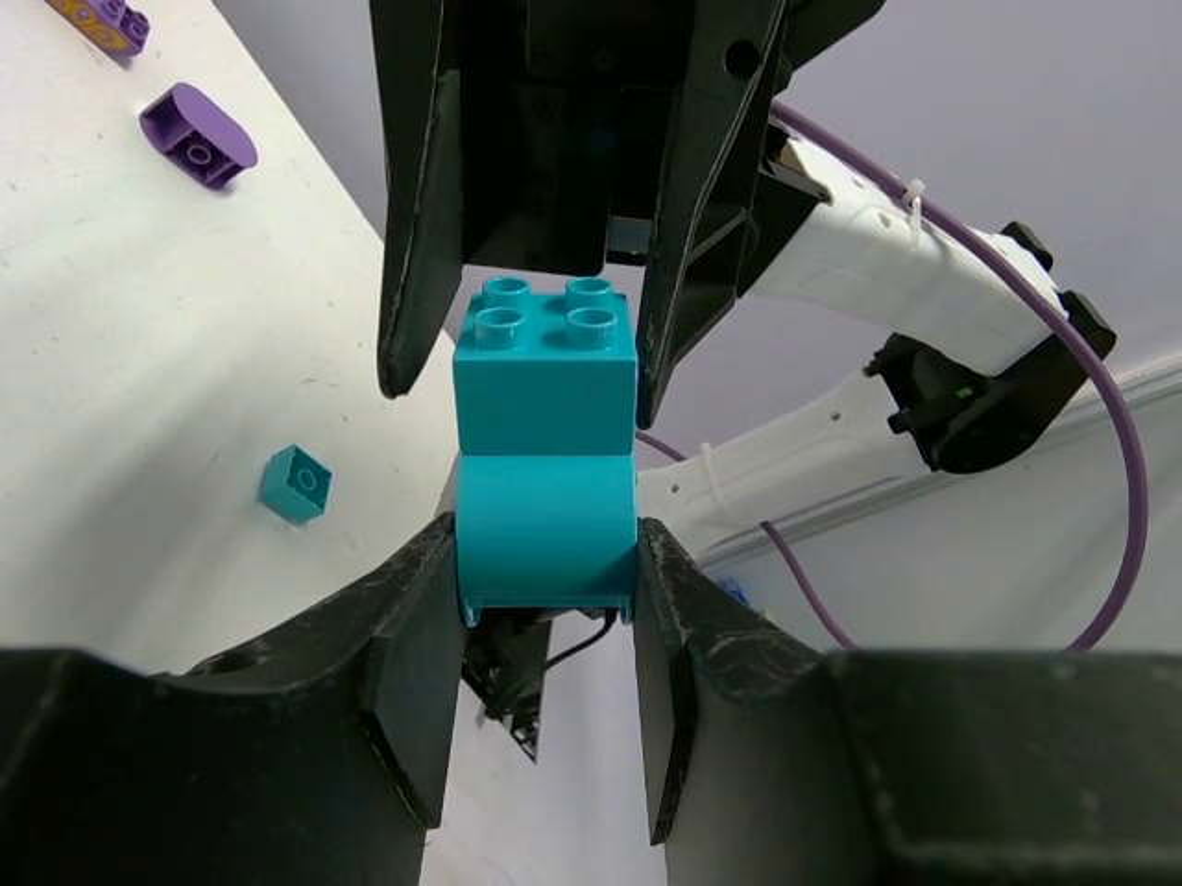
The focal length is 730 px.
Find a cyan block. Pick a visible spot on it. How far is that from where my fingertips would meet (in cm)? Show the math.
Where the fingertips would meet: pixel (551, 531), depth ≈ 14.9 cm
Cyan block: pixel (298, 484), depth ≈ 41.8 cm
Forward = object depth − fingertip depth = 41.8 − 14.9 = 26.9 cm
Right of the fingertips ≈ -15.6 cm
Down from the fingertips ≈ 0.3 cm
Straight-line distance = √(forward² + right² + down²) = √(26.9² + (-15.6)² + 0.3²) = 31.1 cm
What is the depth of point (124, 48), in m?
0.443
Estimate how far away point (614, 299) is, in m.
0.143
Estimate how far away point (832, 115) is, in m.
0.650
